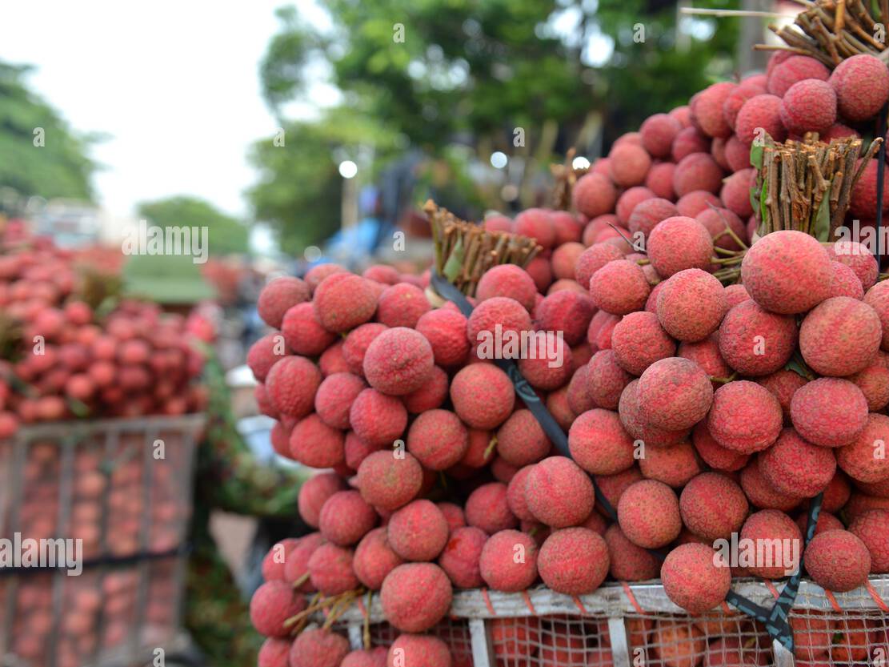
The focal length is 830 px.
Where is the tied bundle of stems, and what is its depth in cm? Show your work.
Location: (806, 183)
Edges: (754, 210), (880, 146)
Size in the image = √((880 − 754)² + (210 − 146)²) = 141 px
Physical size ≈ 5.0 cm
Depth = focal length × physical size / size in the image = 830 × 5.0 / 141 = 29.4 cm
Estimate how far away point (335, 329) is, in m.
0.338
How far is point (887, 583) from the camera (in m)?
0.275
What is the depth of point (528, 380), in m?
0.334
